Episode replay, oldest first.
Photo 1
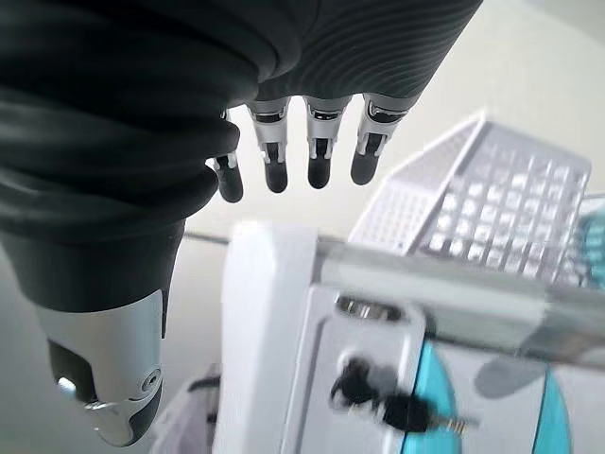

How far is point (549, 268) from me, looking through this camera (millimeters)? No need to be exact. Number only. 240
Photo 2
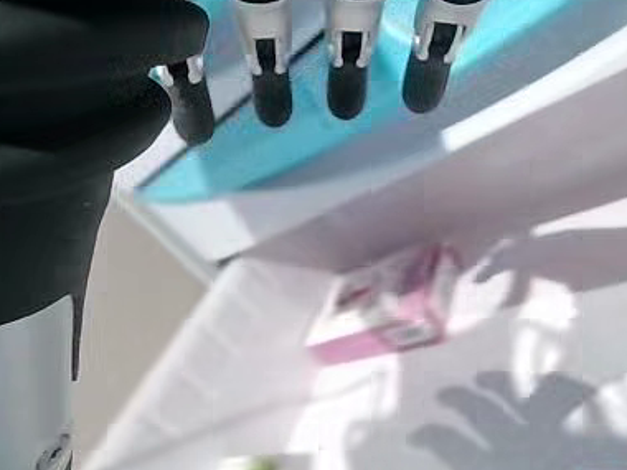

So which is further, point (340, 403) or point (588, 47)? point (340, 403)
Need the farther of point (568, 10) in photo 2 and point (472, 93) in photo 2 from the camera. point (472, 93) in photo 2
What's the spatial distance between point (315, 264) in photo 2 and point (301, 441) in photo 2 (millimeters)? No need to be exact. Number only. 105
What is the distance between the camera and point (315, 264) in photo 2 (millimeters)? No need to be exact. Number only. 338
